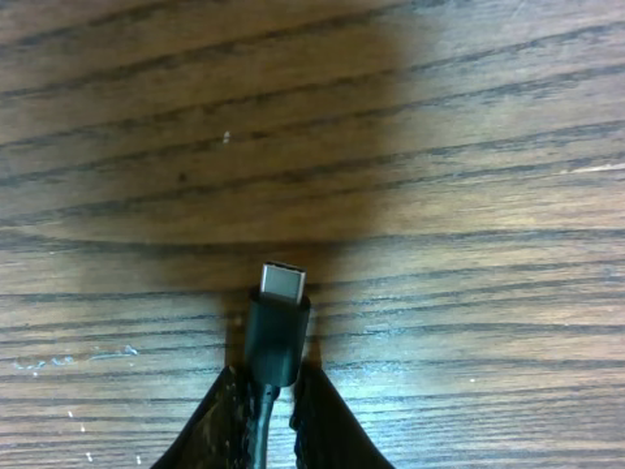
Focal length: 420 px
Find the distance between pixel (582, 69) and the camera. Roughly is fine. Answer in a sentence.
Pixel (582, 69) sits about 72 millimetres away.

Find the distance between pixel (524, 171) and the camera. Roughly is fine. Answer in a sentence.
Pixel (524, 171) sits about 79 millimetres away.

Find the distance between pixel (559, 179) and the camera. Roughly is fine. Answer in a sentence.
Pixel (559, 179) sits about 80 millimetres away.

